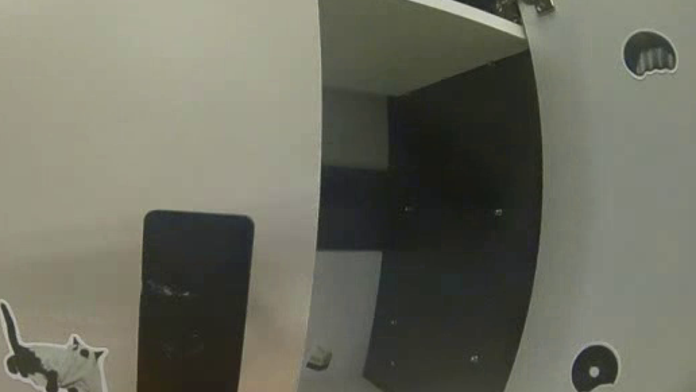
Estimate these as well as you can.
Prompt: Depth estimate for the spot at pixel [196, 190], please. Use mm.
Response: That's 162mm.

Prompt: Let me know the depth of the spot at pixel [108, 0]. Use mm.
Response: Somewhere near 156mm.

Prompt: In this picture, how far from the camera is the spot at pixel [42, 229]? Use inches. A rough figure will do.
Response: Close to 6in.

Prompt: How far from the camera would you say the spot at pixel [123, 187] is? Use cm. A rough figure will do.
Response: Roughly 16cm.

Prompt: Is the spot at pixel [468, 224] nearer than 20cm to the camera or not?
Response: No.

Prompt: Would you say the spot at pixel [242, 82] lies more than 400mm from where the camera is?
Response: No.

